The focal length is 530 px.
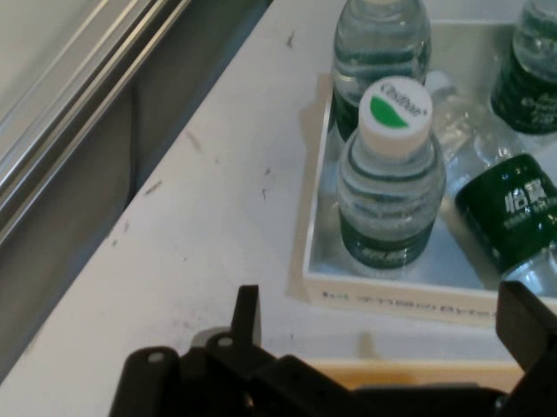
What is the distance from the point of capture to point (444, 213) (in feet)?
1.318

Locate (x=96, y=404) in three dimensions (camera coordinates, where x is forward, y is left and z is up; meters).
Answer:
(0.399, 0.134, -0.145)

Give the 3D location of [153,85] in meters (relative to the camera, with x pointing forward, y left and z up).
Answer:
(0.744, 0.174, 0.172)

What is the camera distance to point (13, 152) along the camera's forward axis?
0.511 metres

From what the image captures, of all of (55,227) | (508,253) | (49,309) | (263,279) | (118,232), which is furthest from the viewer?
(49,309)

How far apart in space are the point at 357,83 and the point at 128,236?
23.3 cm

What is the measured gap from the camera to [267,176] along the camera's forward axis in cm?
44.6

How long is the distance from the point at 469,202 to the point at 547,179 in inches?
1.96

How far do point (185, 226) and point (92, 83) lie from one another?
0.670 feet

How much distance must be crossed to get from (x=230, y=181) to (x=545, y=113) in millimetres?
239

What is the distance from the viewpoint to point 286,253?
41.7cm

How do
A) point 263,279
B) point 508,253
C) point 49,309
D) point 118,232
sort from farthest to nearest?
1. point 49,309
2. point 118,232
3. point 263,279
4. point 508,253

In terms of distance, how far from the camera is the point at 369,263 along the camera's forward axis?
35.0 centimetres

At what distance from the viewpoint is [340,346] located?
0.383 metres

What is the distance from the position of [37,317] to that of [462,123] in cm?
62.6

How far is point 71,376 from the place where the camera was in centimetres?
41.0

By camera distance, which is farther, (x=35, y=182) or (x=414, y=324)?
(x=35, y=182)

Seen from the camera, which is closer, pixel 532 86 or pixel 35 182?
pixel 532 86

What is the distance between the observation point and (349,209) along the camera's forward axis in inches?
11.72

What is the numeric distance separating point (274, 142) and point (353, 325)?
168 mm

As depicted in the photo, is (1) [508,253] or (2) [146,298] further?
(2) [146,298]

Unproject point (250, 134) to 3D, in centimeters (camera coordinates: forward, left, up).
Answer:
(46.4, 2.5, 6.5)

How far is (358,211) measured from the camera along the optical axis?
0.291m
